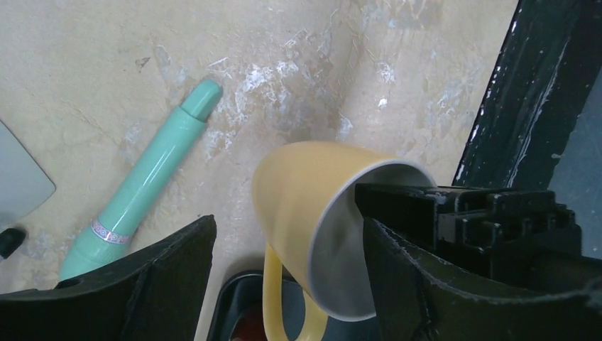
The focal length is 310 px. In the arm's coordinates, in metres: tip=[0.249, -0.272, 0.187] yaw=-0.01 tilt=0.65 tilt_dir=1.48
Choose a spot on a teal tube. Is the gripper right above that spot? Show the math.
Teal tube: pixel (101, 243)
Spot straight below the gripper: (286, 164)
Error right in the picture ~ -0.170 m
Error up in the picture ~ -0.067 m
Picture right, in the arm's axes = (cos(yaw), sin(yaw)) = (cos(-0.01), sin(-0.01)) = (1.000, -0.010)
Picture up, in the arm's axes = (-sin(yaw), cos(yaw)) = (0.010, 1.000)
Move = error right * picture right + error up * picture up = -0.170 * (1.000, -0.010) + (-0.067) * (0.010, 1.000) = (-0.171, -0.065) m
Goal = tip + move = (0.249, -0.272) + (-0.171, -0.065) = (0.078, -0.337) m
Distance to move = sqrt((-0.171)**2 + (-0.065)**2) = 0.183 m
Lined up (within 0.02 m)? 0.183 >= 0.02, so no
